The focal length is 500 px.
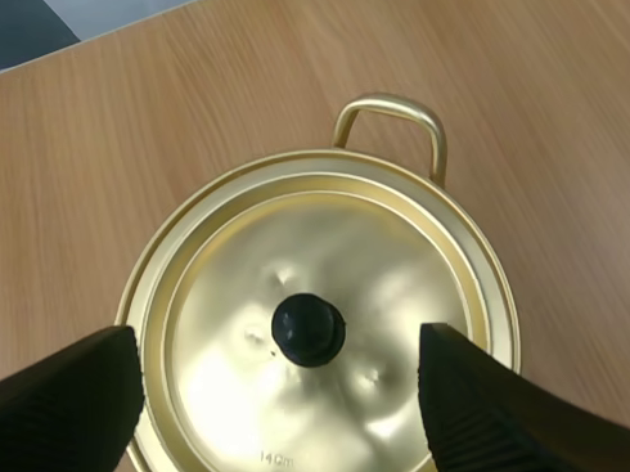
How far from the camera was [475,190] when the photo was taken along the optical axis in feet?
0.967

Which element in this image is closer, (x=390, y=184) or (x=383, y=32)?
(x=390, y=184)

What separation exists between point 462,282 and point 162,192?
0.672 ft

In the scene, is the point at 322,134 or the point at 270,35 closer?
the point at 322,134

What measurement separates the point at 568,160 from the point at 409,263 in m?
0.143

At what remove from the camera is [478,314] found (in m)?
0.209

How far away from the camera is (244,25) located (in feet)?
1.185

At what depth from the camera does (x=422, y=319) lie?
20.9 centimetres

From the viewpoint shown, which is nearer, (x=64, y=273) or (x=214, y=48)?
(x=64, y=273)

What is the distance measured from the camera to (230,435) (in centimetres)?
20.6

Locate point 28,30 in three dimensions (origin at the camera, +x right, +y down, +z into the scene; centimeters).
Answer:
(-24.2, -17.4, 42.1)

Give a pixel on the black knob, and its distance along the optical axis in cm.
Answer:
(307, 331), 18.7 cm

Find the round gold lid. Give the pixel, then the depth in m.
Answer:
(356,263), 0.223 m

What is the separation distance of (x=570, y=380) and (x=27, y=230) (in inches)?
13.47

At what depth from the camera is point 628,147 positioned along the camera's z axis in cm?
28.8

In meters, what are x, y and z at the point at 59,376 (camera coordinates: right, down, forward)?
(-0.044, 0.024, 0.088)

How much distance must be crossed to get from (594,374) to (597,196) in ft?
0.331

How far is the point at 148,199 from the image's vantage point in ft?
1.081

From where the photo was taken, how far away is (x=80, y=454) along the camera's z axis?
0.306 feet
